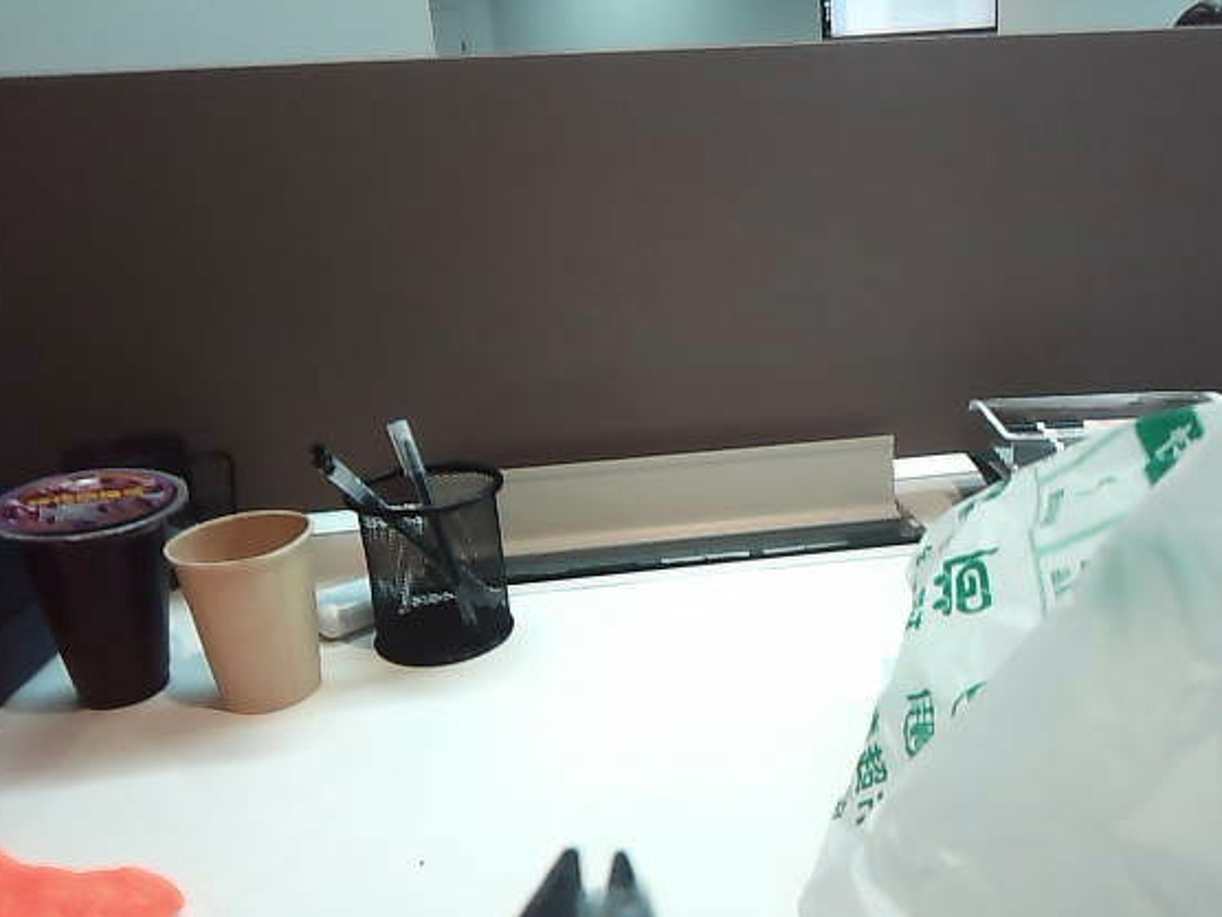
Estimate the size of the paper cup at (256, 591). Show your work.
True size ≈ 10.8 cm
Edges: (229, 518), (298, 699)
Apparent size = √((298 − 229)² + (699 − 518)²) = 194 px
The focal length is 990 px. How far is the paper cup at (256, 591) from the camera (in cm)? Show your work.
Depth = focal length × true size ÷ apparent size = 990 × 10.8 ÷ 194 = 55.1 cm
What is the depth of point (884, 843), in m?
0.245
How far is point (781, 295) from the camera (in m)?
0.766
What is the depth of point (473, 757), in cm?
49.1
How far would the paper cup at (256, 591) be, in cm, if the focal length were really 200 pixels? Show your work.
Depth = focal length × true size ÷ apparent size = 200 × 10.8 ÷ 194 = 11.1 cm
